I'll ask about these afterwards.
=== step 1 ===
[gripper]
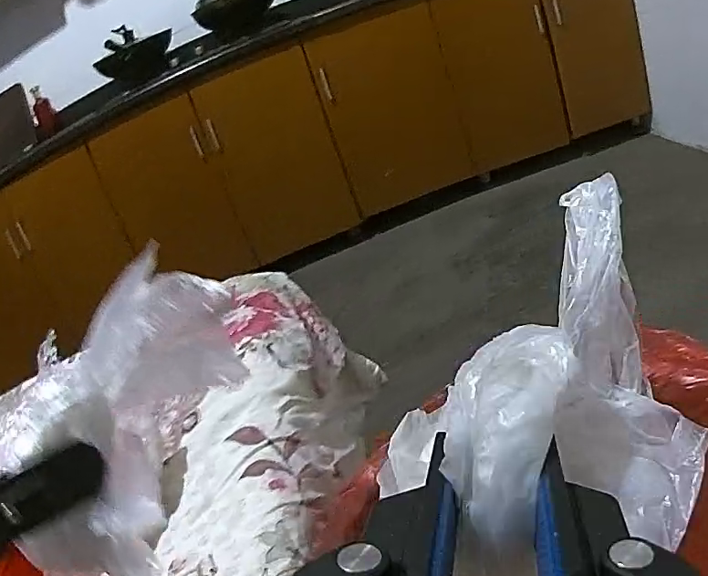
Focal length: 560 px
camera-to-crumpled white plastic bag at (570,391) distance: 0.3 feet
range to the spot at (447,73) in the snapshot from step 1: 5.7 feet
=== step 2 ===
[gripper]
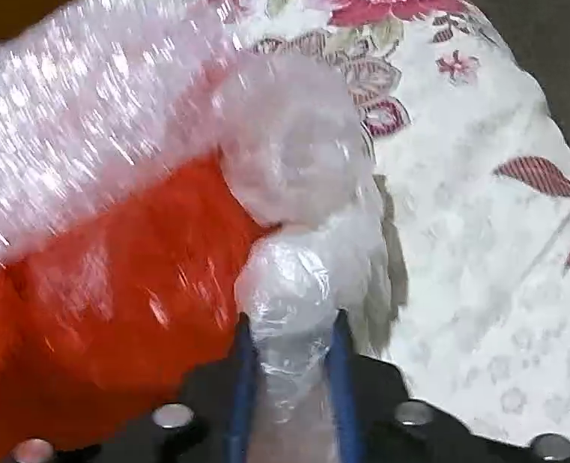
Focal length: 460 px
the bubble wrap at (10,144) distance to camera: 0.4 feet
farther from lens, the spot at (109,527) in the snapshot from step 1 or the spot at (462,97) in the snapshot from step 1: the spot at (462,97) in the snapshot from step 1
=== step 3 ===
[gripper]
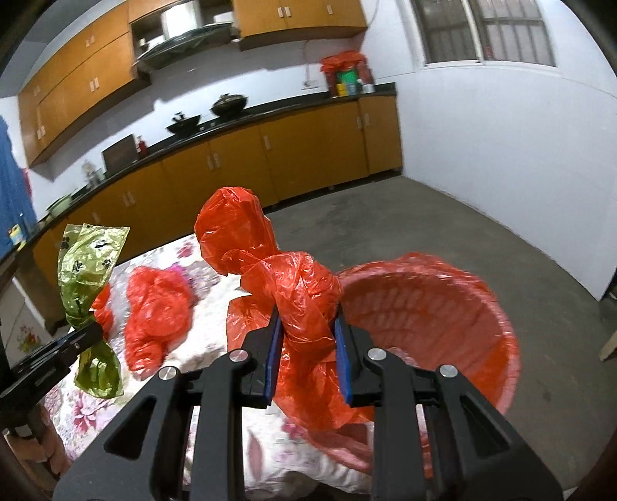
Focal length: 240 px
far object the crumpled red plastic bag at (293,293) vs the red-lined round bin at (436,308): the red-lined round bin
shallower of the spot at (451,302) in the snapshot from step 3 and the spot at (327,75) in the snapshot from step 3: the spot at (451,302) in the snapshot from step 3
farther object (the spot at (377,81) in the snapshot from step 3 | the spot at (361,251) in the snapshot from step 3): the spot at (377,81) in the snapshot from step 3
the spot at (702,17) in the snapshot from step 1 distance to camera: 4.5 feet
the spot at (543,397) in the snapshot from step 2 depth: 0.4 feet
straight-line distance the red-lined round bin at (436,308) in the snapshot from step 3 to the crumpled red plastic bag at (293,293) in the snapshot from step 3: 1.0 feet
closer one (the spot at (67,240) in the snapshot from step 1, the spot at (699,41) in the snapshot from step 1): the spot at (699,41) in the snapshot from step 1
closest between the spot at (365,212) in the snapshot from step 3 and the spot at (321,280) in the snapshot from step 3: the spot at (321,280) in the snapshot from step 3
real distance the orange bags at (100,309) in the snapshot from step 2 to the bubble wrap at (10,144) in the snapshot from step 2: 0.2 feet
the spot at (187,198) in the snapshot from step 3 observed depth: 5.3 feet
